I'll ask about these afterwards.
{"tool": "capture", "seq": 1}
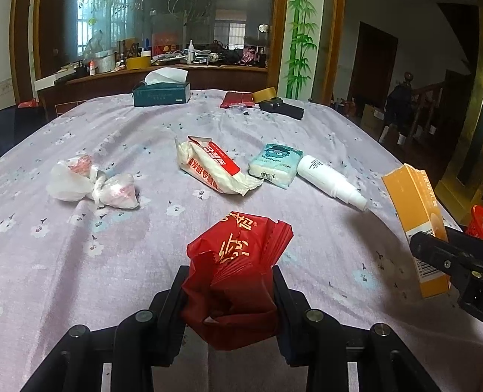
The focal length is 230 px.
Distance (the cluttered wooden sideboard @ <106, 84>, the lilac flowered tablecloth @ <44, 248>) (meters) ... 0.941
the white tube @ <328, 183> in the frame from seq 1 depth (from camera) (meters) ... 0.255
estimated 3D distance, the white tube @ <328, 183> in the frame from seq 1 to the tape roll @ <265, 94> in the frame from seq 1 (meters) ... 0.442
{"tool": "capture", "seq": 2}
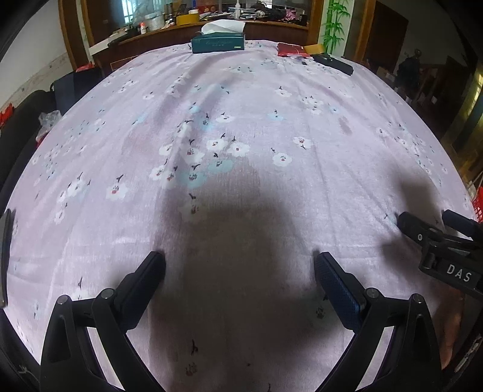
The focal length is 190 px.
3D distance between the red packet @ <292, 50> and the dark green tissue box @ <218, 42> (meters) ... 0.209
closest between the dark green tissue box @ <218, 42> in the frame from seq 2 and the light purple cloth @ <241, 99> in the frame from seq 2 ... light purple cloth
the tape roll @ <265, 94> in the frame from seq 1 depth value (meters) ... 0.602
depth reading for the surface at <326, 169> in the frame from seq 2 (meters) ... 0.156
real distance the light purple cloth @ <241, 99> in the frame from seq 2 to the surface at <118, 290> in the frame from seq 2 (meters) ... 0.239
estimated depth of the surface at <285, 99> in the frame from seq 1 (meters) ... 0.719
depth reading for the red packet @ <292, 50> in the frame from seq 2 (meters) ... 0.386
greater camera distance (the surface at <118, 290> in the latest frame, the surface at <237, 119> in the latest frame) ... surface at <237, 119> in the latest frame
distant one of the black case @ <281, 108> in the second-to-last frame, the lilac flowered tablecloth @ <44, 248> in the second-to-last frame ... black case
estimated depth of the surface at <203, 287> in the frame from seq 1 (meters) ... 0.092
